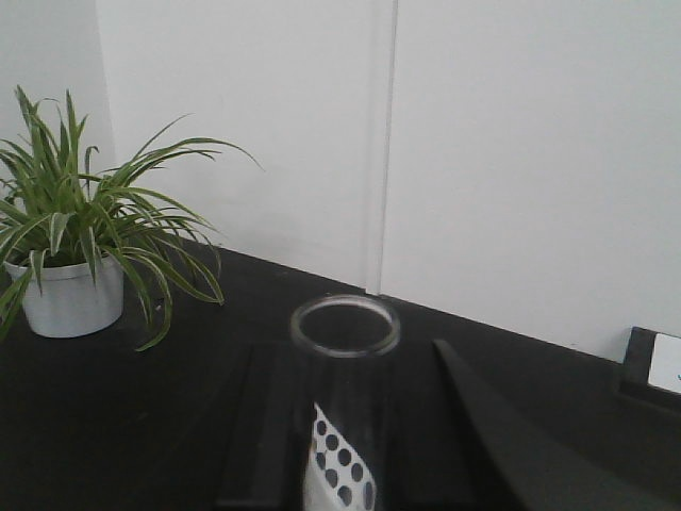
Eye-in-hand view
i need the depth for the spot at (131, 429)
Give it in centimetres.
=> Maybe 64.6 cm.
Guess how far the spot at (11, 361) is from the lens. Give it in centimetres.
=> Its depth is about 76.6 cm.
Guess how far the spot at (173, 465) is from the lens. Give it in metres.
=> Close to 0.078 m.
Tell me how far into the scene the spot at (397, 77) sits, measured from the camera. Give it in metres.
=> The depth is 0.878 m.
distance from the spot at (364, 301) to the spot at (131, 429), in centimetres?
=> The distance is about 63.9 cm.
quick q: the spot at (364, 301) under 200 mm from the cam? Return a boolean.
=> True
